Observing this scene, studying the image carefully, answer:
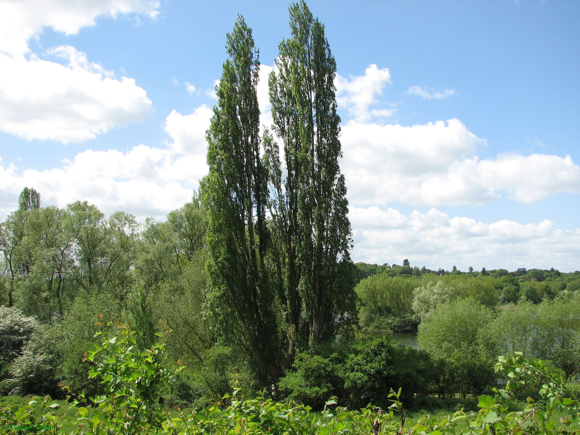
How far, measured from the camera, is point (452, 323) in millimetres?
23938

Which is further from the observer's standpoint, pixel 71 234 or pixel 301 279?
pixel 71 234

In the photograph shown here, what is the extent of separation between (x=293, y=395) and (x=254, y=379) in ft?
8.33

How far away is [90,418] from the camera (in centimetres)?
223

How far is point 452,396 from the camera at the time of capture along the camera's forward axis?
52.7 feet

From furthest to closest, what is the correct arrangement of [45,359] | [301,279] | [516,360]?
[45,359] → [301,279] → [516,360]

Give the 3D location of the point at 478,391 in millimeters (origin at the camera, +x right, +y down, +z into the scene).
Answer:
(8385, 7744, 15742)

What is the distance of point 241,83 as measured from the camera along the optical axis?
16625 millimetres

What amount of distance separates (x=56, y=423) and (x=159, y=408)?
0.76 m

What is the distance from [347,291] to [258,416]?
13.3 m

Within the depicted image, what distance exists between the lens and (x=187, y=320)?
19.2 m

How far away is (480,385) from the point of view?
15.7 meters

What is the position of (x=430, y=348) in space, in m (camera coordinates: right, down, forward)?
(9.42, 8.73, 23.62)

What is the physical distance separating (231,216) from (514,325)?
19.1 metres

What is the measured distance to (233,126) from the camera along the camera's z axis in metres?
15.7

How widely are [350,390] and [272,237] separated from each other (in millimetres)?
7141

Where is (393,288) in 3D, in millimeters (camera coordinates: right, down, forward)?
(15525, 10653, 52938)

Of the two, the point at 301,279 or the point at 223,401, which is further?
the point at 301,279

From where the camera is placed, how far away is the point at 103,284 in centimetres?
2603

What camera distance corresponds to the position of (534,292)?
202ft

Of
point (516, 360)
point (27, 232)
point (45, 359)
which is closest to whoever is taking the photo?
point (516, 360)

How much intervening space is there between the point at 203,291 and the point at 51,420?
16.4 m

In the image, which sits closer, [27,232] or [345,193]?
[345,193]
